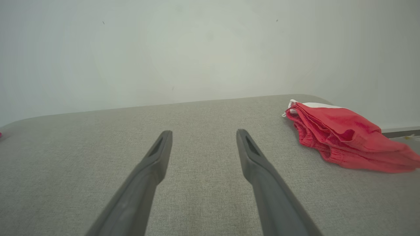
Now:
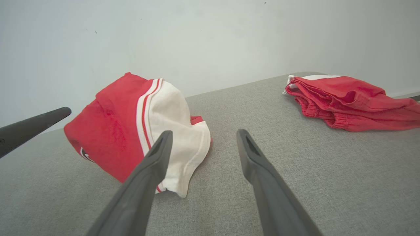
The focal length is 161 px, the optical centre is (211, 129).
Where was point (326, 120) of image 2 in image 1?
[322, 152]
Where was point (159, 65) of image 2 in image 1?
[164, 65]
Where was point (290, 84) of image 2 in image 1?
[291, 108]
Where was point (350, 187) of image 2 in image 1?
[336, 227]
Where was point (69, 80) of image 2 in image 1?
[68, 66]
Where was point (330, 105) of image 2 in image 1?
[328, 138]
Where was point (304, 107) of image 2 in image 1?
[302, 135]
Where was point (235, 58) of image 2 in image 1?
[240, 70]
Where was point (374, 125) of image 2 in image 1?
[366, 164]
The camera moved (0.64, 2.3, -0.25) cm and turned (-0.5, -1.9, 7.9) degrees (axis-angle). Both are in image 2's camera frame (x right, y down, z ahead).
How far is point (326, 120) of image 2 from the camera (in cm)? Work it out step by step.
In image 1: (322, 152)
Lens distortion: small
With the camera's turn undone = (322, 152) rotated by (0.5, 1.9, -7.9) degrees = (332, 135)
Shift in y = 135 − 120 = 15 px
Pixels from centre = 135 − 129 = 6 px
Depth = (focal length × move down − pixels from centre × move ahead) / shift = (161 × 2.3 − 6 × (-0.25)) / 15 = (370.3 − (-1.5)) / 15 = 371.8 / 15 = 24.8 cm
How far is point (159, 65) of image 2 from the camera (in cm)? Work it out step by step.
In image 1: (164, 65)
Lens distortion: small
With the camera's turn undone = (164, 65) rotated by (0.5, 1.9, -7.9) degrees = (161, 71)
Shift in y = 71 − 65 = 6 px, too small to triangulate
Depth ≈ 59.5 cm
